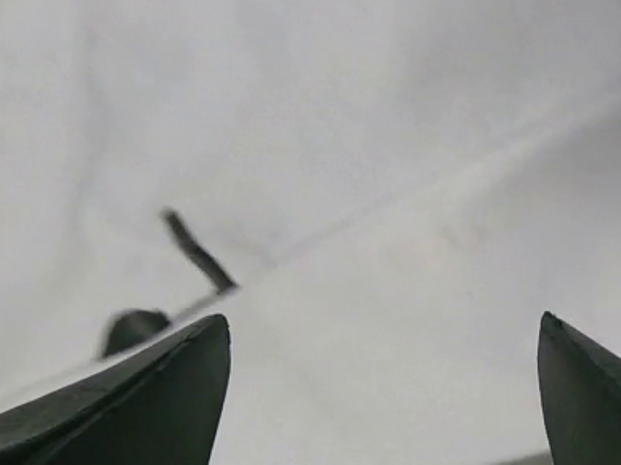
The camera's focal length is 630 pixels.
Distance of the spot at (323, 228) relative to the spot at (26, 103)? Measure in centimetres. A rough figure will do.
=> approx. 14cm
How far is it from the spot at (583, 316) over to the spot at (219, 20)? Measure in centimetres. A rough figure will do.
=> approx. 18cm
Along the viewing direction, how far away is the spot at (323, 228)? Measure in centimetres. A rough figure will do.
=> approx. 25cm
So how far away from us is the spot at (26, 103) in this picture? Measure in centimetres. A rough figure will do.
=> approx. 29cm
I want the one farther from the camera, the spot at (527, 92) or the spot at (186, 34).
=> the spot at (186, 34)
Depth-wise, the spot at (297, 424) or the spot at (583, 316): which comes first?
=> the spot at (583, 316)
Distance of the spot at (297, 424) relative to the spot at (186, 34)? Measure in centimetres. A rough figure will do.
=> approx. 17cm
